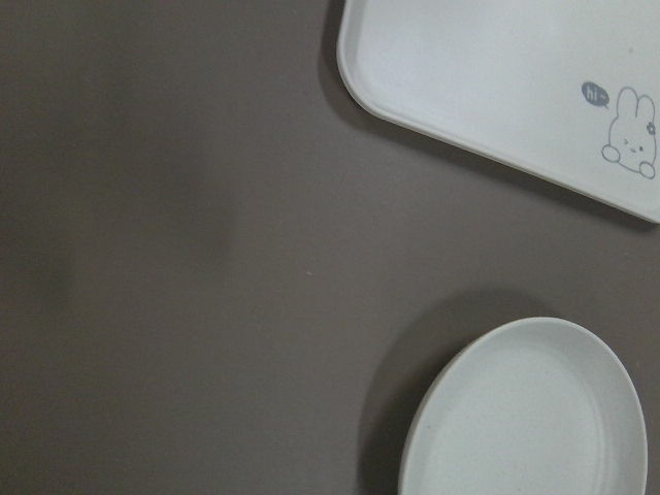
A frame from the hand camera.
the depth at the spot at pixel (631,164)?

395 mm.

Can you estimate how far the spot at pixel (637,463) is from the spot at pixel (454,20)?

353 mm.

Identify the one closer to the camera: the spot at pixel (145,154) or the spot at pixel (637,463).

The spot at pixel (145,154).

What's the depth of the spot at pixel (151,109) in this frame?

260 mm.

